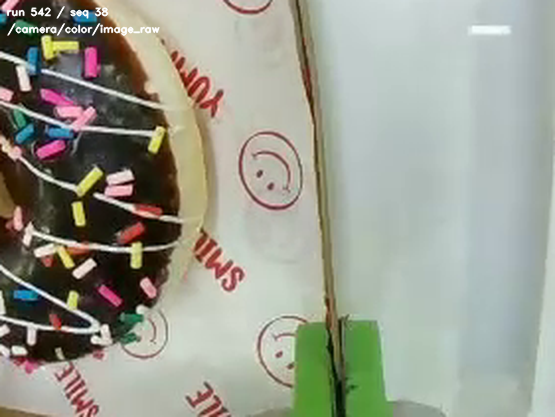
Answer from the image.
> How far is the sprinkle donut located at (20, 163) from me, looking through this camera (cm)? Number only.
14.5
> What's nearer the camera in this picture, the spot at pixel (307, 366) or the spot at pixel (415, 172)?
spot at pixel (307, 366)
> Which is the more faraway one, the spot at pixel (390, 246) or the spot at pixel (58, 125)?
spot at pixel (390, 246)
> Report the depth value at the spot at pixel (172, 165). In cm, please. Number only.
14.4
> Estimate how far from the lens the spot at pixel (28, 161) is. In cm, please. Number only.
14.3
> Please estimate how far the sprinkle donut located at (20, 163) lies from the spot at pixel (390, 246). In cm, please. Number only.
8.5
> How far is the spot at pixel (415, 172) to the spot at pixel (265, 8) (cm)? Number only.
5.0
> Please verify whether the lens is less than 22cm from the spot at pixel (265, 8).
yes
